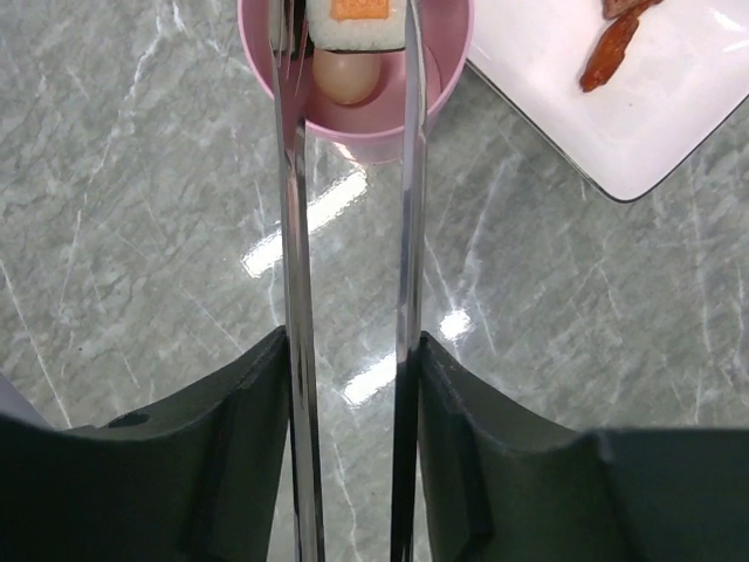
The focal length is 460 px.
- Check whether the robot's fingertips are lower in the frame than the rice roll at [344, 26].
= yes
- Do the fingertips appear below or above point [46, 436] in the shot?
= above
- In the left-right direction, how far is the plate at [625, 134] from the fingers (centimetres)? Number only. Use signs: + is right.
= +19.0
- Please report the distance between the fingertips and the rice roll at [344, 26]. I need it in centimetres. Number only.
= 9.1
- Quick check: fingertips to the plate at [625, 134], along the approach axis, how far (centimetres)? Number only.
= 22.1
